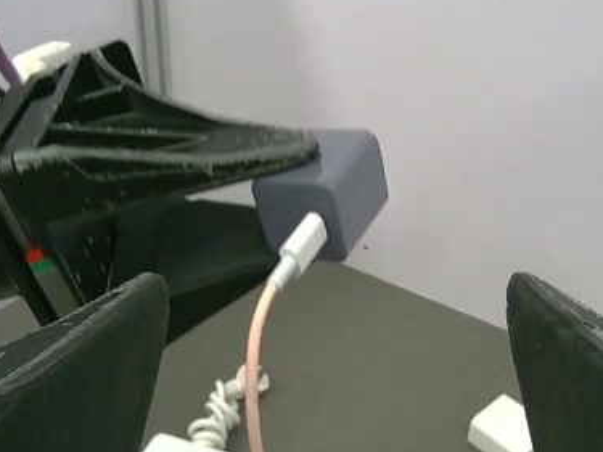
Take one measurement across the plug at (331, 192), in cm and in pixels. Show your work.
Actual span ≈ 4.5 cm
Opposite edges: (269, 245), (380, 152)
Span in pixels = √((380 - 269)² + (245 - 152)²) = 145 px
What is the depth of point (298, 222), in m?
0.18
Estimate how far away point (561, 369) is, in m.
0.11
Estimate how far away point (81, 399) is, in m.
0.10
